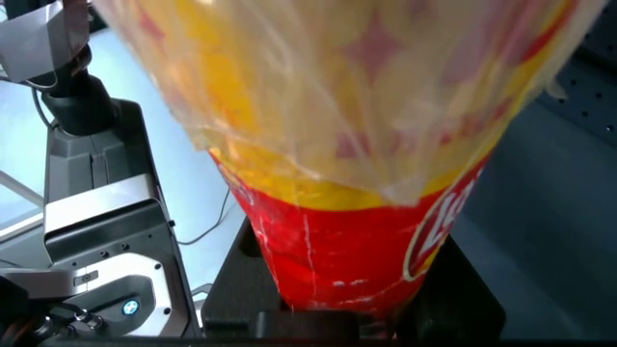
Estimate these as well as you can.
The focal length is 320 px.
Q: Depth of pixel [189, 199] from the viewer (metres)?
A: 1.49 m
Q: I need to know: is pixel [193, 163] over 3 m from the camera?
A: no
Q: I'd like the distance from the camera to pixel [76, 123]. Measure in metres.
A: 0.49 m
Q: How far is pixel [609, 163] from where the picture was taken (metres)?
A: 0.30 m
